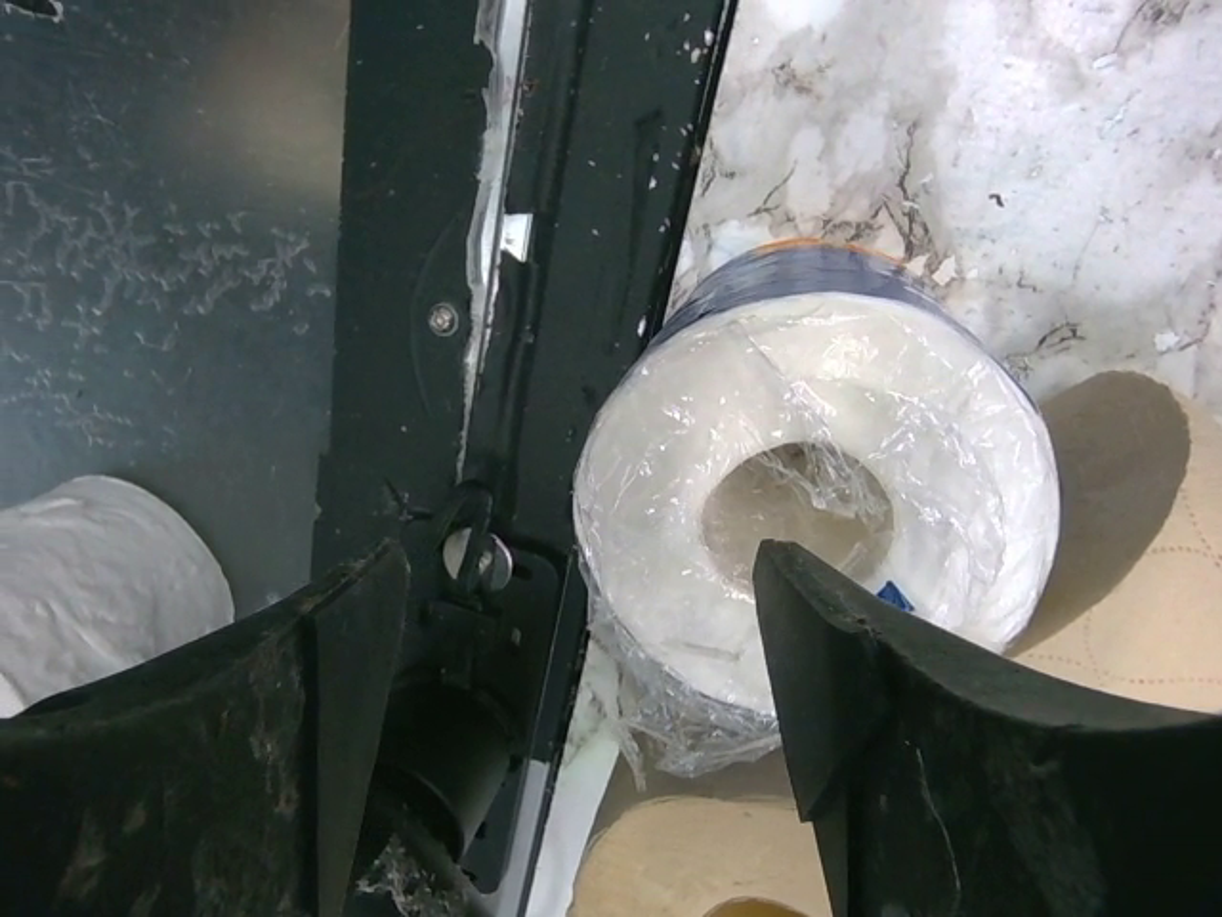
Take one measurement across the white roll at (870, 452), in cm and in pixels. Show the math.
Real size ~ 9.7 cm
Edges: (581, 541), (1030, 404)
Size in the image = sqrt((1030 - 581)**2 + (541 - 404)**2) = 469 px
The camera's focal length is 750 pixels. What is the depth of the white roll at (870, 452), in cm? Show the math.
Distance from the camera = focal length * real size / size in the image = 750 * 9.7 / 469 = 15.5 cm
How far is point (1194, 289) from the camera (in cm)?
21.8
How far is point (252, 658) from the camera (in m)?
0.09
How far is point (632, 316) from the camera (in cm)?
26.5
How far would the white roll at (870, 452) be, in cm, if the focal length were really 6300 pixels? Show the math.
Distance from the camera = focal length * real size / size in the image = 6300 * 9.7 / 469 = 130.3 cm
